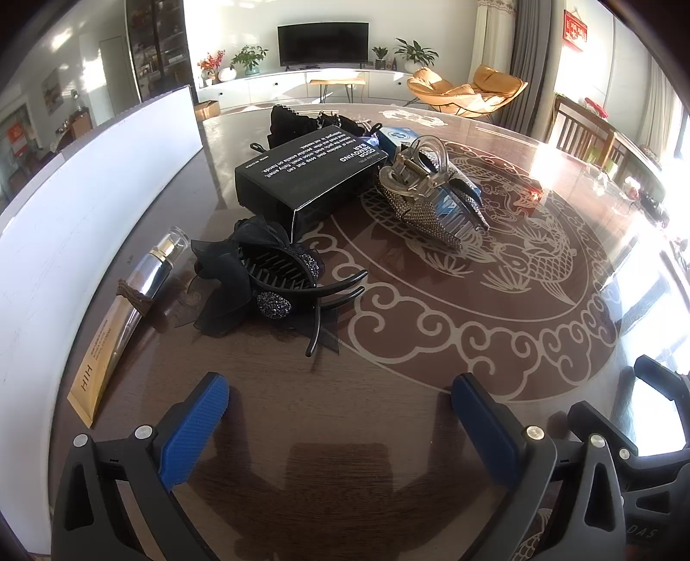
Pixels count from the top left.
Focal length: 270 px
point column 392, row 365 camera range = 12 cm
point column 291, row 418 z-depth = 11 cm
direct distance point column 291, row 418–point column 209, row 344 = 6 cm
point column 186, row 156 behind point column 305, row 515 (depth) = 18 cm
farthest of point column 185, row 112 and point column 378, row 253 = point column 185, row 112
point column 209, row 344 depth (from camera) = 13 cm
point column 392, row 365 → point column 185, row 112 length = 36 cm
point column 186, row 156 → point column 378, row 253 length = 28 cm
